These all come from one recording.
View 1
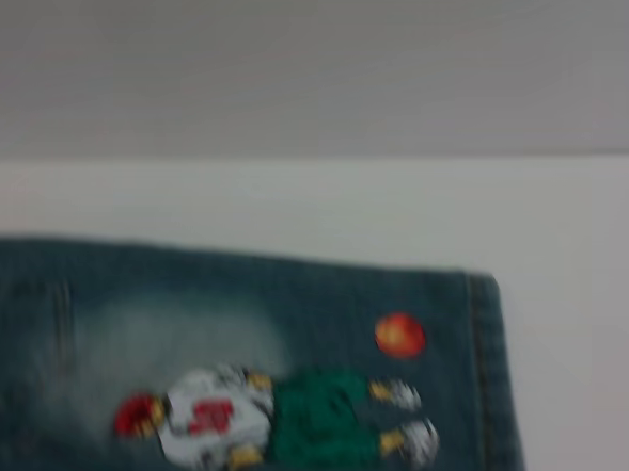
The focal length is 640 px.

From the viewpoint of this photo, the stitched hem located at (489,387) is 33.3 cm away.
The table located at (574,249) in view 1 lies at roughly 40.3 cm from the camera.
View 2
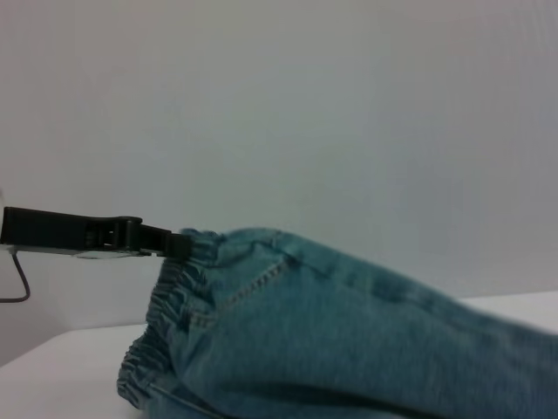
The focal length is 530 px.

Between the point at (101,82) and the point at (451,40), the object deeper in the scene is the point at (101,82).
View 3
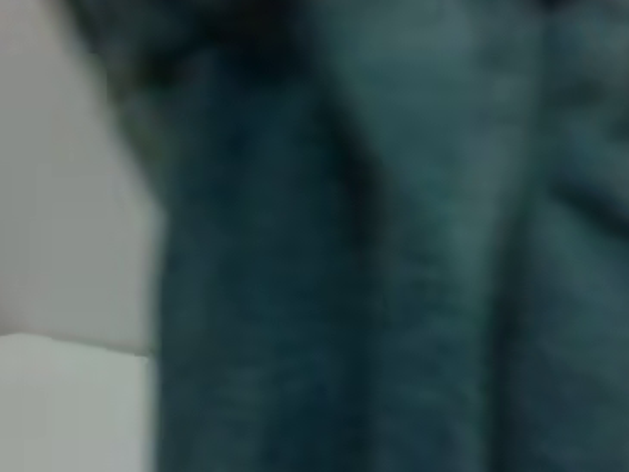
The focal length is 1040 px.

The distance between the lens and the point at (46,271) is 63.5 cm.
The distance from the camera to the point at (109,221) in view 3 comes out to 57.8 cm.
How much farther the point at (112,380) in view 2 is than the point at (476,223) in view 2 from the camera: 10.9 cm.
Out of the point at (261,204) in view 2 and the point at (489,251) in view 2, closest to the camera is the point at (489,251) in view 2.
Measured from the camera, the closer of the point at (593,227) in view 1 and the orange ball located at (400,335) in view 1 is the orange ball located at (400,335) in view 1.
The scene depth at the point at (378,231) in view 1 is 43.2 cm.
